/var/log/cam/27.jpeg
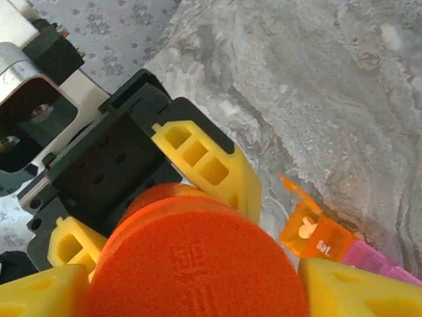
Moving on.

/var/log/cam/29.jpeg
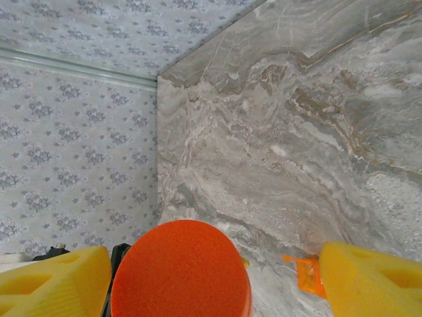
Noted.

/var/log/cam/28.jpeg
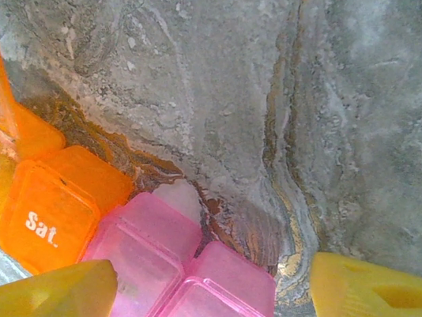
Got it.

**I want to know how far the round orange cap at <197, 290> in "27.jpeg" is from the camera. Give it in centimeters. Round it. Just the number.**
8

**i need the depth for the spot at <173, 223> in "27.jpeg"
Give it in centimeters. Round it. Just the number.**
8

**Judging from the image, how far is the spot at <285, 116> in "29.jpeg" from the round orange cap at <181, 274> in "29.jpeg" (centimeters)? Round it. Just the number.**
34

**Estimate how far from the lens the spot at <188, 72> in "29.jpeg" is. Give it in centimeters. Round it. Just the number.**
62

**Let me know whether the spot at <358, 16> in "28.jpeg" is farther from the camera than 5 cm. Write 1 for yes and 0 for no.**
1

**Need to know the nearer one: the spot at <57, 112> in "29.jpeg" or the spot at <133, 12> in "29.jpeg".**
spot at <133, 12> in "29.jpeg"

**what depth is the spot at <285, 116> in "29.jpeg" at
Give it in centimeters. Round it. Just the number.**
39

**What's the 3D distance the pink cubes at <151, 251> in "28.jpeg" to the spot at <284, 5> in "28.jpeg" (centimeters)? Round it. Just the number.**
7

